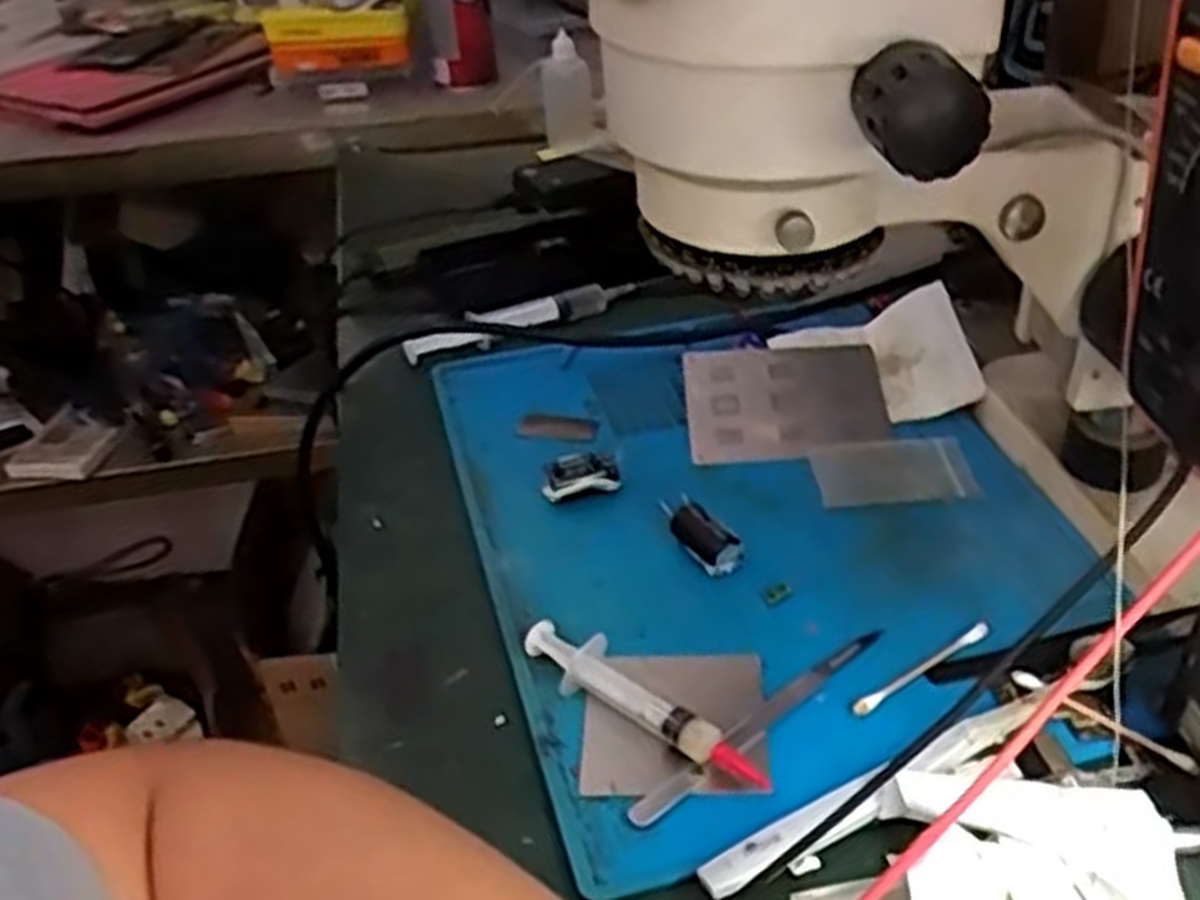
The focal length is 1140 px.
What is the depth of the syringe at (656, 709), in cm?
41.7
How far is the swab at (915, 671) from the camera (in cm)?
43.8
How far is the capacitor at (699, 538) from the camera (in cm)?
49.4
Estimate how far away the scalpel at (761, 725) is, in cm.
42.0
